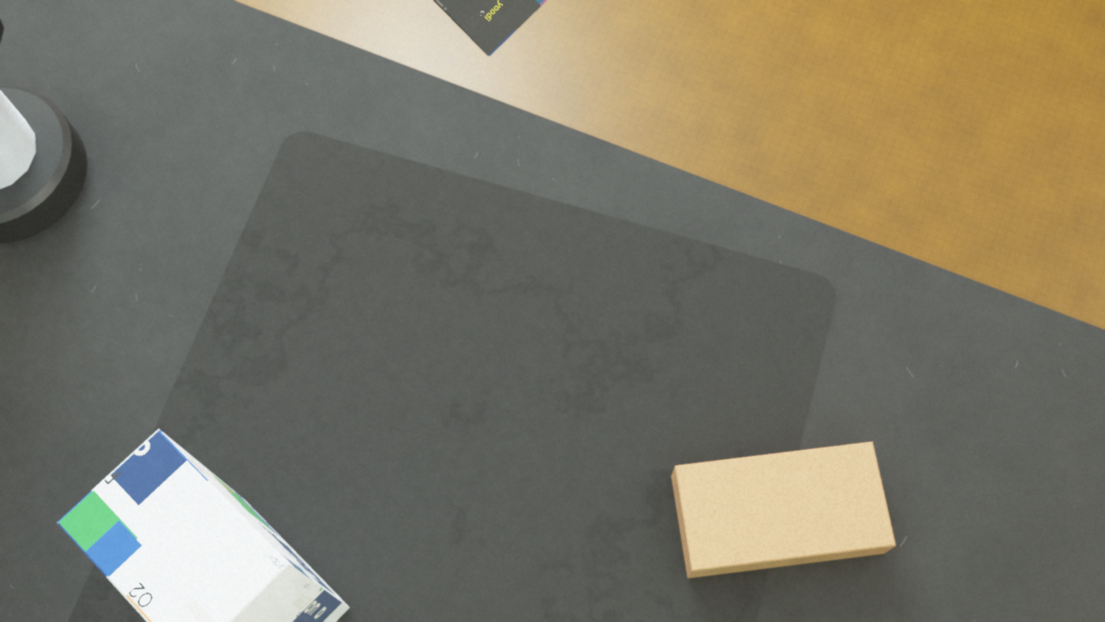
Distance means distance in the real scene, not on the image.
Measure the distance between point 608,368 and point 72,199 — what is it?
0.371 m

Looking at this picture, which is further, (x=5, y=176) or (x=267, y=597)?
(x=5, y=176)

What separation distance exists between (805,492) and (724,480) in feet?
0.155

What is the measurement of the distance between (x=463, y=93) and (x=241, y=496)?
1.008ft

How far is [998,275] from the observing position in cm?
148.7

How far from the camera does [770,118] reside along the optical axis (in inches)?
61.84

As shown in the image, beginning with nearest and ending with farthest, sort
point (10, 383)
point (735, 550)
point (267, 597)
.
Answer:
point (267, 597)
point (735, 550)
point (10, 383)

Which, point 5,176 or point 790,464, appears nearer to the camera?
point 790,464

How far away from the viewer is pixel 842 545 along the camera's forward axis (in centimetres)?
67.8

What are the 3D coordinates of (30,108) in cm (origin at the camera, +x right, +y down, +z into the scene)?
(-34.2, -13.3, 78.0)

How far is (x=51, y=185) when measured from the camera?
30.00 inches

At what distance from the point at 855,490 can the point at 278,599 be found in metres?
0.330

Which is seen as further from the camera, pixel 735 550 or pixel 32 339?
pixel 32 339

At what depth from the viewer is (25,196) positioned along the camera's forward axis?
757mm

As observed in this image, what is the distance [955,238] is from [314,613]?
110.3 centimetres

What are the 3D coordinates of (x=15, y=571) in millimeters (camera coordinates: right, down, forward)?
(-319, 154, 707)

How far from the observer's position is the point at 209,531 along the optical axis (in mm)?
551

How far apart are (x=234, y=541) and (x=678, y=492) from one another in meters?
0.265

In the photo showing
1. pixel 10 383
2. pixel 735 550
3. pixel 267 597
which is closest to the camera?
pixel 267 597

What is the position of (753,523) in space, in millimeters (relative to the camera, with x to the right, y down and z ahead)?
(115, 122, 683)

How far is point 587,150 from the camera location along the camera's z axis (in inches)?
31.63

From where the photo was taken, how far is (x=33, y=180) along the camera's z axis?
0.761 metres

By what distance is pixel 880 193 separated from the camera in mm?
1529
